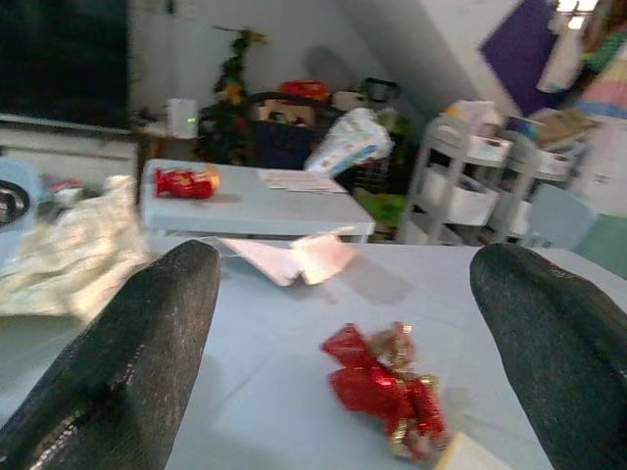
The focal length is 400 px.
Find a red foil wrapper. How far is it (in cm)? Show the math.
Pixel: (174, 183)
Endpoints: (155, 185), (219, 182)
Size in pixels = sqrt((219 - 155)^2 + (185 - 182)^2) = 64 px
True size: about 17.4 cm
Depth = focal length * true size / size in pixels = 400 * 17.4 / 64 = 108.7 cm
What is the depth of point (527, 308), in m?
0.078
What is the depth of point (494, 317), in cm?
9.3
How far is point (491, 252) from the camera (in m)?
0.097
